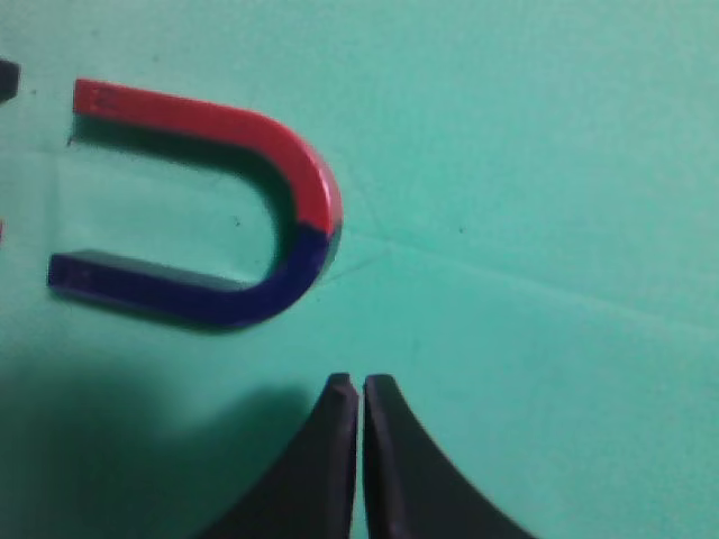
Operator: Please identify which of the spot at 324,519 and the spot at 401,431 is nearest the camera.
Robot: the spot at 324,519
